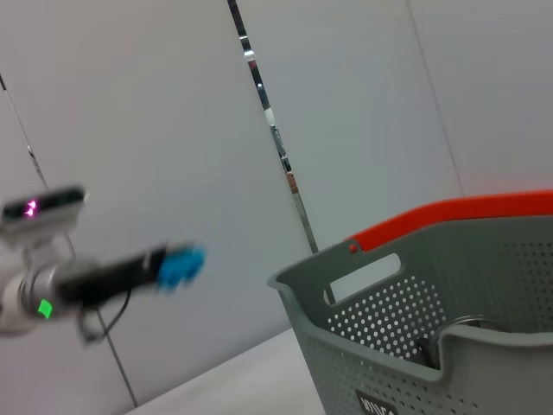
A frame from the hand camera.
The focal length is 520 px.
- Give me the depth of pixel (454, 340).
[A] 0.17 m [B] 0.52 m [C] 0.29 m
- [C] 0.29 m
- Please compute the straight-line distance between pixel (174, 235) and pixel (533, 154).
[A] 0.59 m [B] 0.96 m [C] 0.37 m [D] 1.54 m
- [A] 0.59 m
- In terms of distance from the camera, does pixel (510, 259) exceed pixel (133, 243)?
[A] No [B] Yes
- [A] No
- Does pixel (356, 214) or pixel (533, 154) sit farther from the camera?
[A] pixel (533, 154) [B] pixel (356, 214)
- [B] pixel (356, 214)
